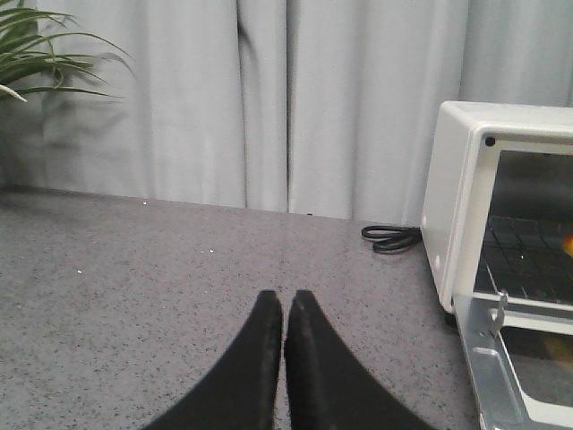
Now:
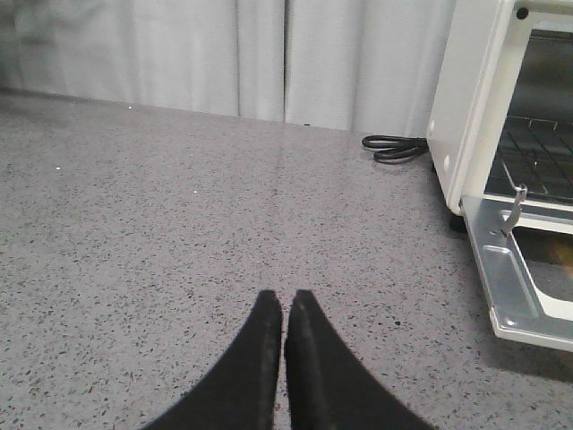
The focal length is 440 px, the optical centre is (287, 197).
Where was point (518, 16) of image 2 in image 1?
[487, 144]
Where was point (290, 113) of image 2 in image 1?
[294, 204]
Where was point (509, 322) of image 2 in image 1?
[496, 429]
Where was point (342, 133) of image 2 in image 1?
[343, 223]
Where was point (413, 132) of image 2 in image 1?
[409, 220]
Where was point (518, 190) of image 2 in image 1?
[501, 295]
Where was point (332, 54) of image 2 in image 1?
[330, 152]
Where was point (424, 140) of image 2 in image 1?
[419, 230]
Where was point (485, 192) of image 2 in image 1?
[475, 290]
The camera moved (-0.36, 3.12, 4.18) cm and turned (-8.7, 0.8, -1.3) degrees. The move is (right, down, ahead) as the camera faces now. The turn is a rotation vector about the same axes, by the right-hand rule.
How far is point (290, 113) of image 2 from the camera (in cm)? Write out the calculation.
In image 1: (294, 204)
Lens distortion: small
Without the rotation = (294, 204) rotated by (8.7, -0.8, 1.3) degrees = (288, 137)
Parallax in y = 137 − 113 = 24 px
Pixels from centre = 137 − 197 = -60 px
Depth = (focal length × move down − pixels from centre × move ahead) ÷ parallax = (440 × 3.12 − (-60) × 4.18) ÷ 24 = (1372.8 − (-250.8)) ÷ 24 = 1623.6 ÷ 24 = 67.6 cm
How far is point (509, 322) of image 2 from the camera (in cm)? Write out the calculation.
In image 1: (496, 429)
Lens distortion: small
Without the rotation = (496, 429) rotated by (8.7, -0.8, 1.3) degrees = (471, 352)
Parallax in x = 471 − 509 = -38 px
Pixels from centre = 471 − 287 = 184 px
Depth = (focal length × move right − pixels from centre × move ahead) ÷ parallax = (440 × (-0.36) − 184 × 4.18) ÷ (-38) = (-158.4 − 769.12) ÷ (-38) = -927.52 ÷ (-38) = 24.4 cm
